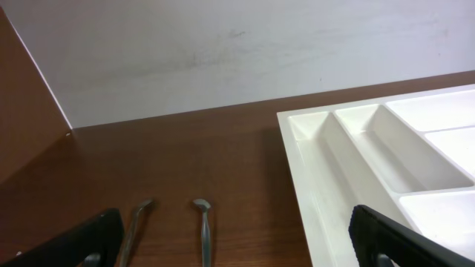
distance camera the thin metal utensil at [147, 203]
Depth: 35.2 cm.
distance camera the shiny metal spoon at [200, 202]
Depth: 33.5 cm.
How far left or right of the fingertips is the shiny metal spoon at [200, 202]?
That's 5.2 cm to the left.
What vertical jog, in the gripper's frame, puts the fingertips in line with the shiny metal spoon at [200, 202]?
The up/down move of the end effector in its own frame that lines it up with the shiny metal spoon at [200, 202] is 16.1 cm down.
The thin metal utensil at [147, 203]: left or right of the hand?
Left, I think.
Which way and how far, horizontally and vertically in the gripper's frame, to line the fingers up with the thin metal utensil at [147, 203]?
Go 13.3 cm to the left and 17.4 cm down.
